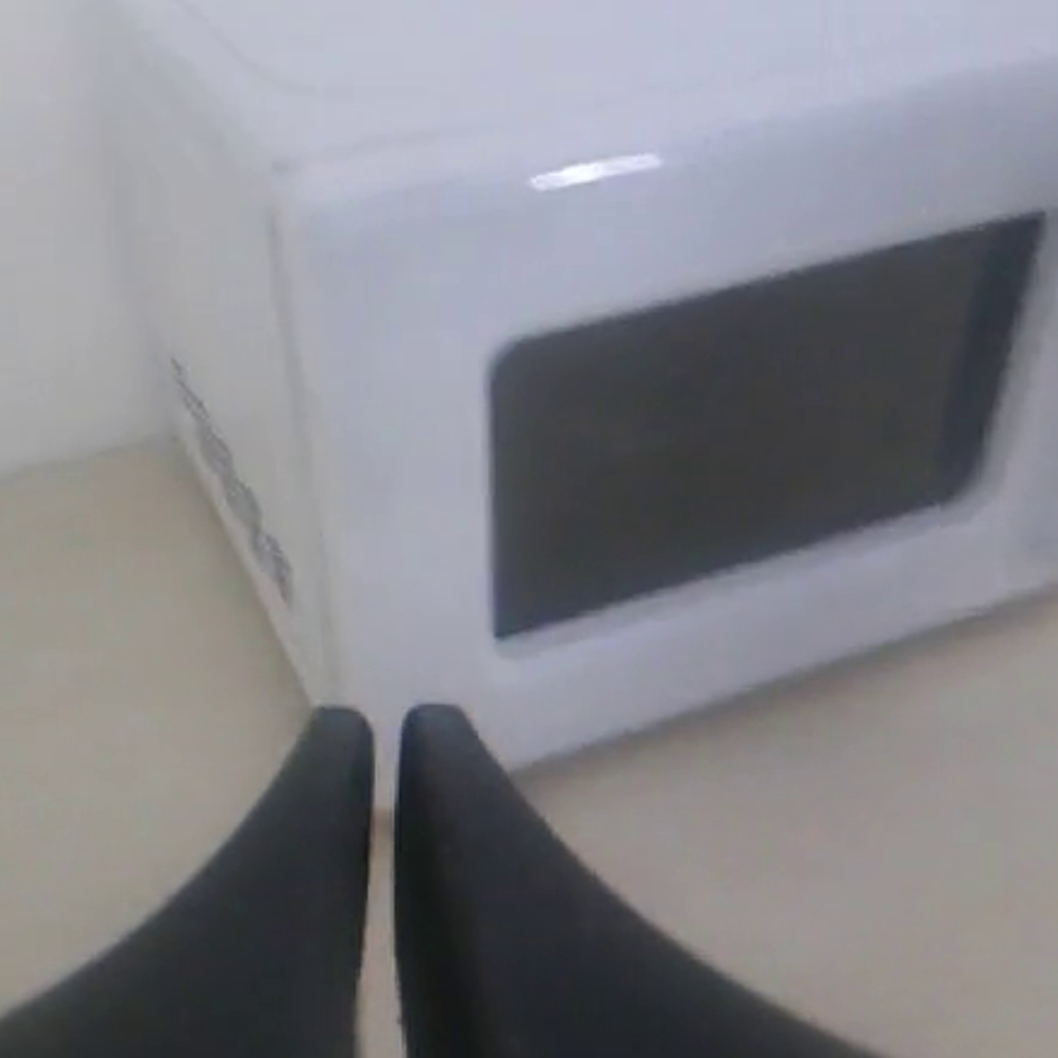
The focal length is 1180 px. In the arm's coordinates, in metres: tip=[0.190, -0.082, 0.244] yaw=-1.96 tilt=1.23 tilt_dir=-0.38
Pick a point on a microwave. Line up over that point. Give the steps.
Microwave: pixel (669, 383)
Where the gripper would land: below the picture
Error right in the picture ≈ 0.081 m
Error up in the picture ≈ 0.246 m
Picture right, in the arm's axes = (cos(yaw), sin(yaw)) = (cos(-1.96), sin(-1.96)) = (-0.379, -0.925)
Picture up, in the arm's axes = (-sin(yaw), cos(yaw)) = (0.925, -0.379)
Move = error right × picture right + error up × picture up = 0.081 × (-0.379, -0.925) + 0.246 × (0.925, -0.379) = (0.197, -0.168) m
Target = tip + move = (0.190, -0.082) + (0.197, -0.168) = (0.387, -0.250) m
Distance to move = √(0.197² + (-0.168)²) = 0.259 m
Lined up already (within 0.02 m)? 0.259 ≥ 0.02, so no
